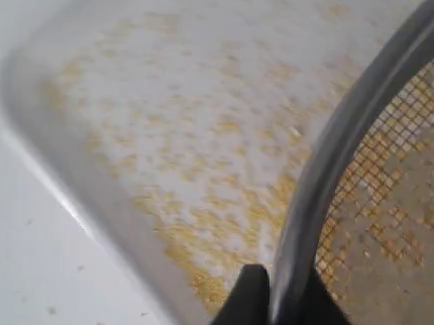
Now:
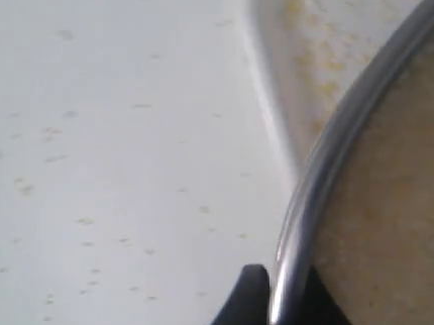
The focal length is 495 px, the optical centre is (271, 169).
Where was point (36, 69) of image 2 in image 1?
out of view
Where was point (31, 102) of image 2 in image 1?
out of view
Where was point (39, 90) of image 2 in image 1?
out of view
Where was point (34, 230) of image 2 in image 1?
out of view
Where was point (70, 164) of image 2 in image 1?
out of view
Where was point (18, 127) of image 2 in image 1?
out of view
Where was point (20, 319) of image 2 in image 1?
out of view
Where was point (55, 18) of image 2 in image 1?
out of view
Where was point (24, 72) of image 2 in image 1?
out of view
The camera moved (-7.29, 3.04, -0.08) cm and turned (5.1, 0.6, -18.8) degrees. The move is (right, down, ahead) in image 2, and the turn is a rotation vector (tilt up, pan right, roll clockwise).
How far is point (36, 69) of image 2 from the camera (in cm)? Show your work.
Same point in image 1: out of view, so can't triangulate
Depth ≈ 21.3 cm
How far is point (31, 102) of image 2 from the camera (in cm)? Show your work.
Same point in image 1: out of view, so can't triangulate
Depth ≈ 21.2 cm
